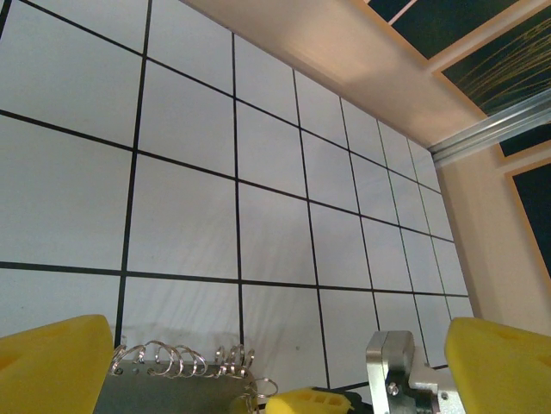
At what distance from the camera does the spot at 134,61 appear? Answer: 304 millimetres.
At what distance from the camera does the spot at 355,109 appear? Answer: 554 millimetres.
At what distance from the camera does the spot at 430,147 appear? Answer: 760 millimetres.
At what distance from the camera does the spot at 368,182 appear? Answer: 504 millimetres.
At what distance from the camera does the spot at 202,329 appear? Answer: 264 millimetres.
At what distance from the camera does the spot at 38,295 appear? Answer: 204 millimetres.
